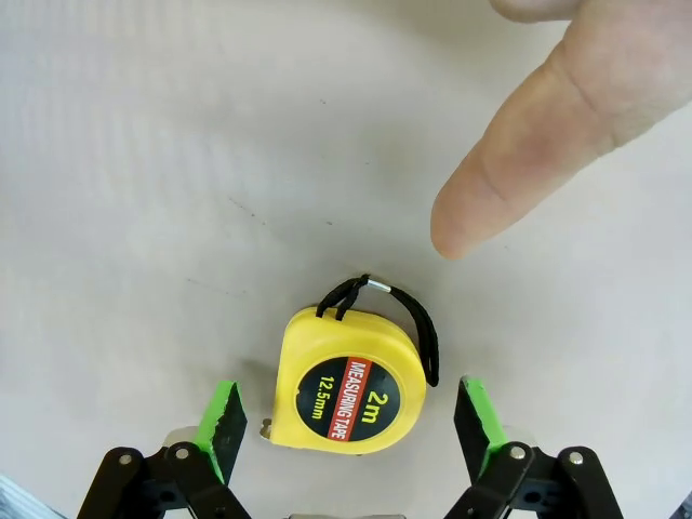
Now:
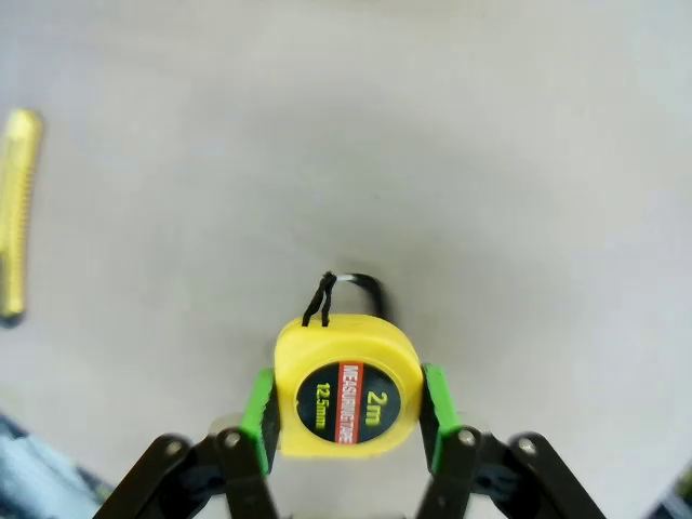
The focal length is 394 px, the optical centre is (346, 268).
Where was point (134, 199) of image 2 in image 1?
[63, 239]
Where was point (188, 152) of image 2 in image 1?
[111, 183]
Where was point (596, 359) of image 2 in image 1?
[603, 389]
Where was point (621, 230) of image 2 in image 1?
[632, 243]
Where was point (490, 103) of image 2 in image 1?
[467, 97]
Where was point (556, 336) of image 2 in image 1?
[557, 370]
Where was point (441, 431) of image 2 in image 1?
on the gripper
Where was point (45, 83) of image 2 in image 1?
out of view
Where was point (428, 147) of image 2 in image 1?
[391, 157]
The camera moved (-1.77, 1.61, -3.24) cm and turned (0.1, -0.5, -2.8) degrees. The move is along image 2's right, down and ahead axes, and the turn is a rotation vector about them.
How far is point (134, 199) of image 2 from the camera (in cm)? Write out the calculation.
Match in image 1: (63, 239)
Lens distortion: too large to triangulate
Estimated depth ≈ 17.8 cm
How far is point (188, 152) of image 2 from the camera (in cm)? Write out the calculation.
Match in image 1: (111, 183)
Lens distortion: too large to triangulate
Estimated depth ≈ 17.1 cm
